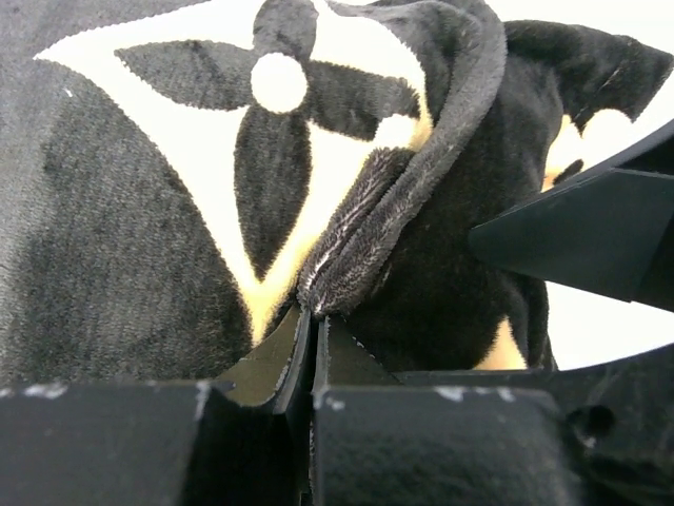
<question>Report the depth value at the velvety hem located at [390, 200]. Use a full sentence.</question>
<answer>The velvety hem located at [390, 200] is at a depth of 13.5 cm.</answer>
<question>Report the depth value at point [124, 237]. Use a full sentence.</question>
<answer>Point [124, 237] is at a depth of 13.0 cm.</answer>
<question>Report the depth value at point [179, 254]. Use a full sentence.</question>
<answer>Point [179, 254] is at a depth of 13.1 cm.</answer>
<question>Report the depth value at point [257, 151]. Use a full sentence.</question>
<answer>Point [257, 151] is at a depth of 13.9 cm.</answer>
